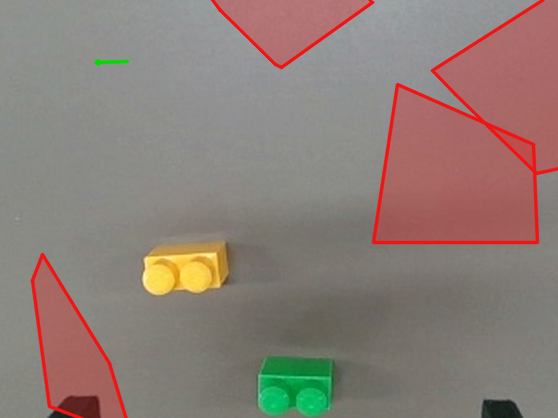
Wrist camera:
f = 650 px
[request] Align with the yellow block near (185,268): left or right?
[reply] Left
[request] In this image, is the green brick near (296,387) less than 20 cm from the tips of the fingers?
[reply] No
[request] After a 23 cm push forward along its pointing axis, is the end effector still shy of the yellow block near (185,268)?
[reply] Yes
